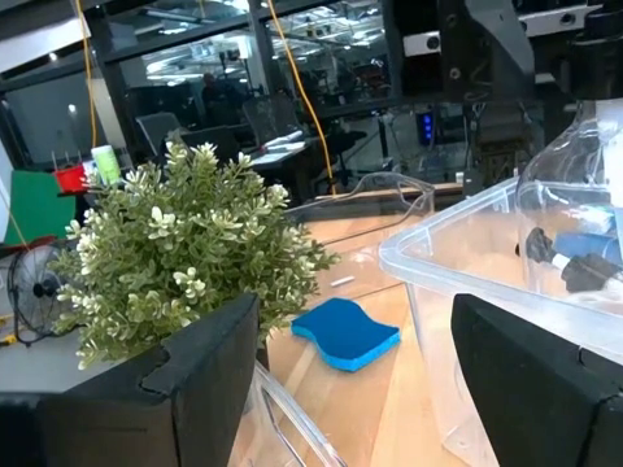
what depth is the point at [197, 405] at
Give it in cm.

Approximately 6.5 centimetres

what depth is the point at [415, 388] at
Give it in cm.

Approximately 34.0 centimetres

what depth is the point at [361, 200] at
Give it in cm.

Approximately 81.2 centimetres

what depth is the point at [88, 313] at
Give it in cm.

Approximately 26.2 centimetres

